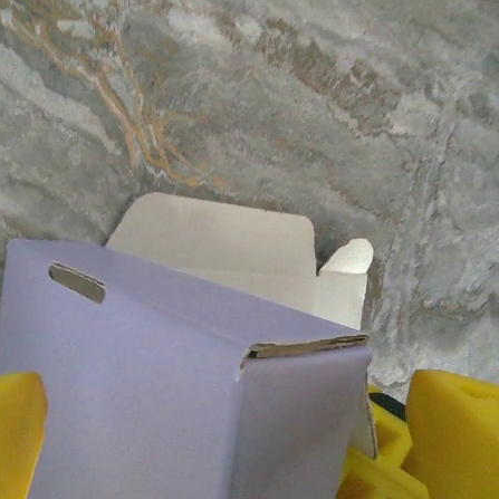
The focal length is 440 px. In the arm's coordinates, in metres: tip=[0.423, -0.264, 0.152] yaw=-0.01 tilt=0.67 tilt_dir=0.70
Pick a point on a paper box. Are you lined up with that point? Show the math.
Paper box: pixel (192, 387)
Where the gripper would land if it went straight down: (81, 299)
Error right in the image ≈ -0.007 m, after correcting for the viewing angle (in raw pixels, the point is right of the landing spot)
Error up in the image ≈ 0.003 m
Image right, in the arm's axes = (cos(yaw), sin(yaw)) = (cos(-0.01), sin(-0.01)) = (1.000, -0.010)
Image up, in the arm's axes = (-sin(yaw), cos(yaw)) = (0.010, 1.000)
Move = error right × image right + error up × image up = -0.007 × (1.000, -0.010) + 0.003 × (0.010, 1.000) = (-0.007, 0.003) m
Target = tip + move = (0.423, -0.264) + (-0.007, 0.003) = (0.416, -0.261) m
Length of the move = √((-0.007)² + 0.003²) = 0.008 m
Lined up (within 0.02 m)? 0.008 < 0.02, so yes
